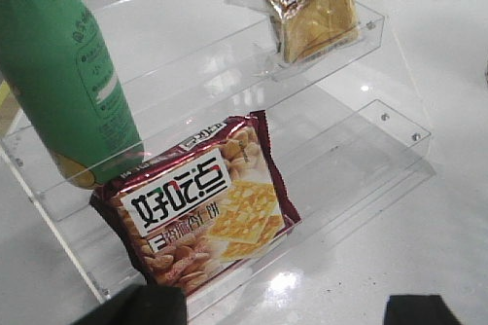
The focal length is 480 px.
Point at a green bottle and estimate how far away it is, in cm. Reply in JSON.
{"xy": [49, 51], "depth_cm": 28.2}
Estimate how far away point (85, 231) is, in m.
0.469
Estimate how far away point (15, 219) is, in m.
0.484
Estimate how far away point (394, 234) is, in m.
0.453
